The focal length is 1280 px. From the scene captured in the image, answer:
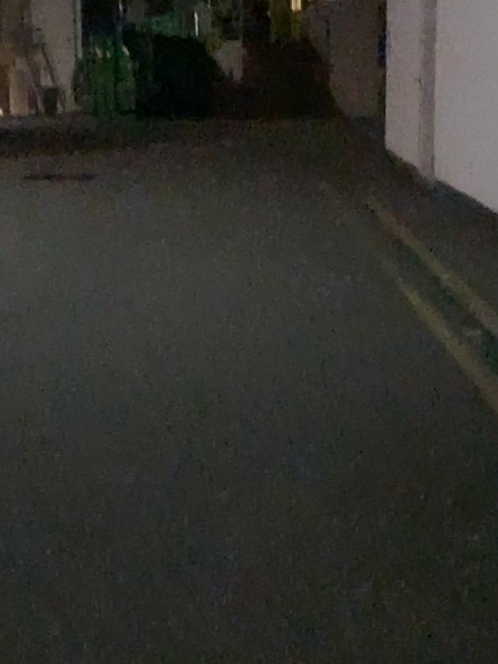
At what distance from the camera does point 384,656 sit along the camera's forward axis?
315 centimetres

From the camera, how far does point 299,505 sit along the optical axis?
13.4 feet

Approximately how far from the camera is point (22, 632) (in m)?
3.19

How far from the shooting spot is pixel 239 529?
3899 millimetres

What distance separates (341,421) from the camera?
4789 millimetres

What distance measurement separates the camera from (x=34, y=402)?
191 inches
